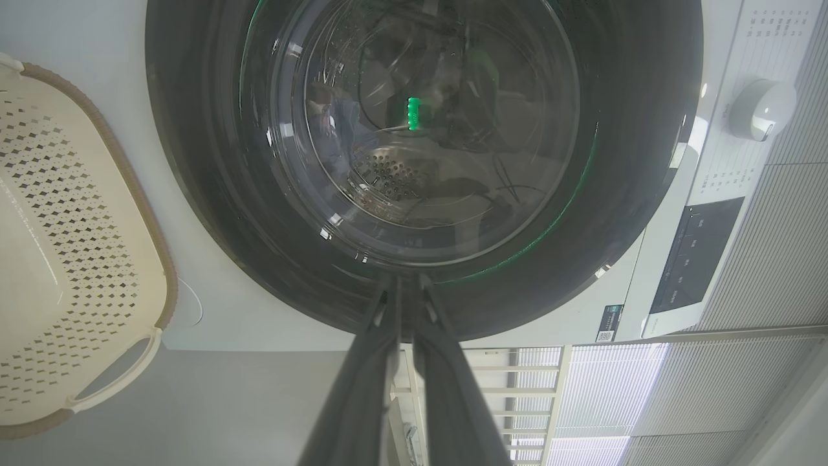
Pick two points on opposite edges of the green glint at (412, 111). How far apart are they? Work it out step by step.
Physical size ~ 3.6 cm
Opposite edges: (411, 130), (414, 97)
Apparent size = sqrt((414 - 411)**2 + (130 - 97)**2) = 33 px
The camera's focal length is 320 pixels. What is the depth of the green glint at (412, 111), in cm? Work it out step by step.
Depth = focal length * physical size / apparent size = 320 * 3.6 / 33 = 34.9 cm
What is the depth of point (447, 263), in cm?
39.8
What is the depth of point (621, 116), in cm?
28.5
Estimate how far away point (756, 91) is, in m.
0.303
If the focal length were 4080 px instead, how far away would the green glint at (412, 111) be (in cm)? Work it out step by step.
Depth = focal length * physical size / apparent size = 4080 * 3.6 / 33 = 445.1 cm
